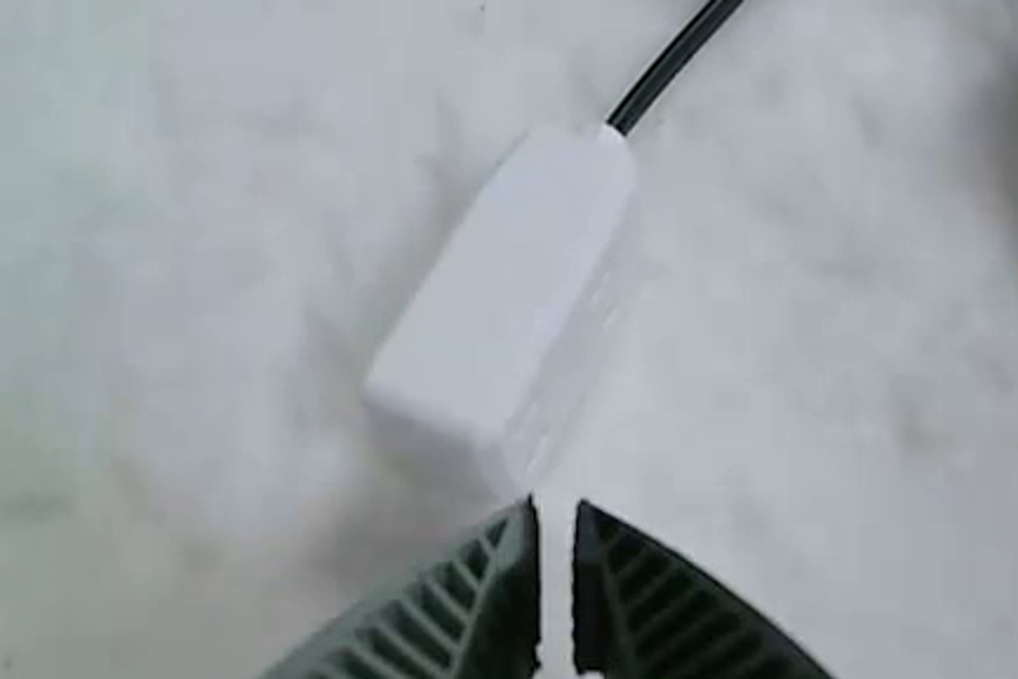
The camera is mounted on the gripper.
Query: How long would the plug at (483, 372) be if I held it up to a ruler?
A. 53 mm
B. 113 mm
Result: A
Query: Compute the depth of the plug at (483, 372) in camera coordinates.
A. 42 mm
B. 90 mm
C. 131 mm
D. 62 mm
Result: C
